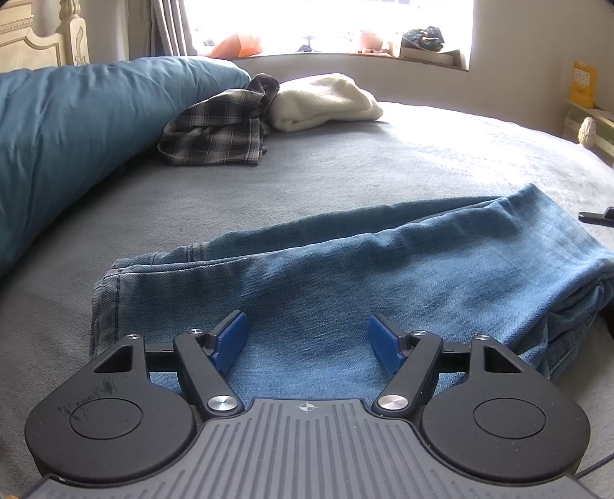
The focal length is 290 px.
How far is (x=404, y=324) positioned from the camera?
6.01 inches

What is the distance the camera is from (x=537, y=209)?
242mm

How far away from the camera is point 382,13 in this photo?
1427mm

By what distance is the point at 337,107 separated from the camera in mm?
503

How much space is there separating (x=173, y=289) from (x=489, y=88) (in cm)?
171.9

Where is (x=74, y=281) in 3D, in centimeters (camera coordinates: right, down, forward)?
(-22.1, 2.8, 20.2)

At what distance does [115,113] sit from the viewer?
0.992 ft

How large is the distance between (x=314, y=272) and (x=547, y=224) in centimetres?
25.8

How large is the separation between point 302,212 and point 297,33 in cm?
200.1

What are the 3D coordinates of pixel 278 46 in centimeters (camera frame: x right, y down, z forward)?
(-20.7, -146.9, 164.6)

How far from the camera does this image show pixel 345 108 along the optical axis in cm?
50.8

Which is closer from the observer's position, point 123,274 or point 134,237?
point 123,274

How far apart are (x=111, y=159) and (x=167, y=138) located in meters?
0.115

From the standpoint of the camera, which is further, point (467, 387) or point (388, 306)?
point (388, 306)

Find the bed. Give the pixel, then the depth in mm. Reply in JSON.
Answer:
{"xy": [345, 169], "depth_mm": 359}

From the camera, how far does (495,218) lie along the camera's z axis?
0.228 meters

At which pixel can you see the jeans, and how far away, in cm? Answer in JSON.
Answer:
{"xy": [345, 276], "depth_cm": 17.9}

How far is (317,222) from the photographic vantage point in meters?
0.219

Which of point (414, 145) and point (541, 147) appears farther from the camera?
point (541, 147)
